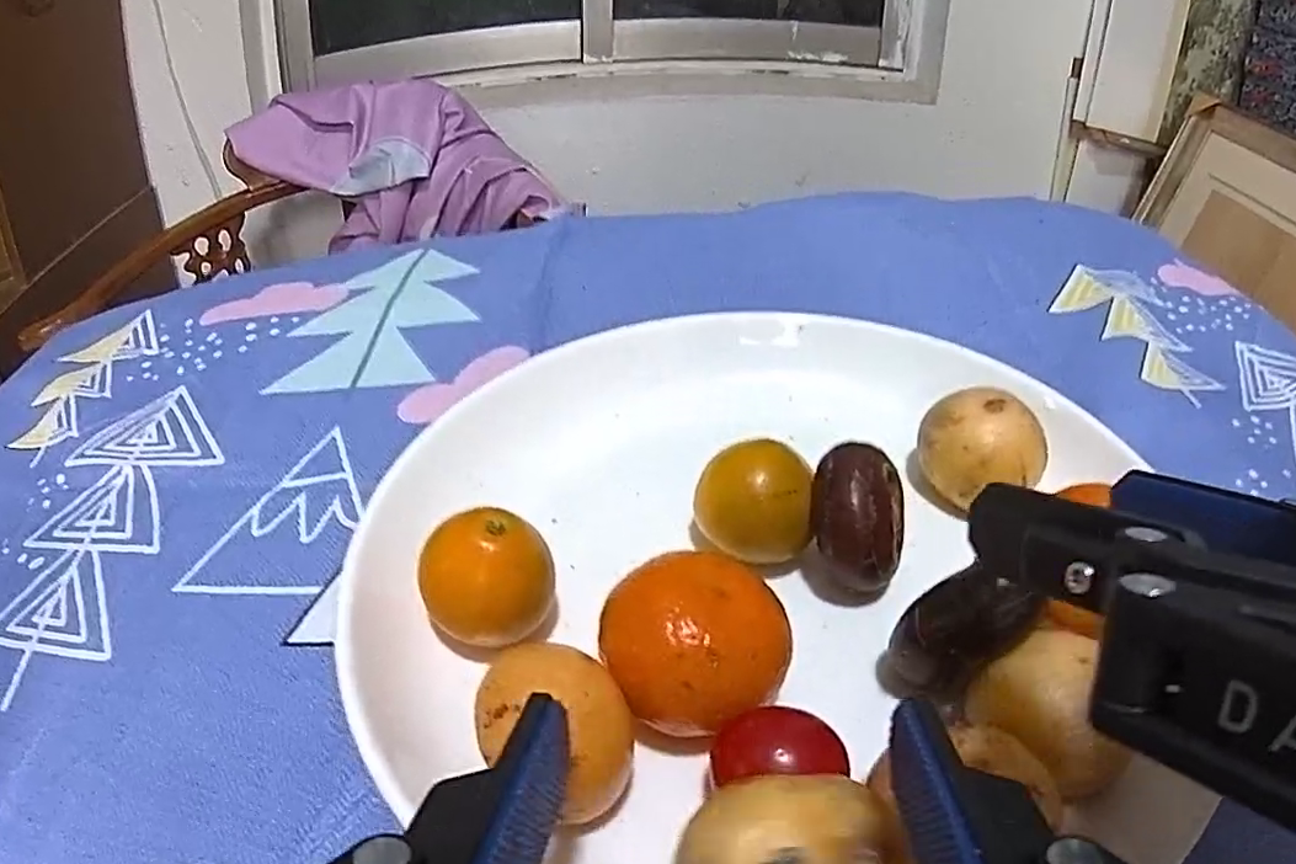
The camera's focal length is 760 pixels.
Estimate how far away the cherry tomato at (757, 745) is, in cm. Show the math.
Real size ≈ 2.8 cm
Edge pixels: (710, 749), (840, 738)
Size in the image = sqrt((840 - 710)^2 + (749 - 738)^2) = 130 px
Depth = focal length * real size / size in the image = 760 * 2.8 / 130 = 16.4 cm
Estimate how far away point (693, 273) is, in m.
0.39
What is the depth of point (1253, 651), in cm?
6.4
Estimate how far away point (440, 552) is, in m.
0.18
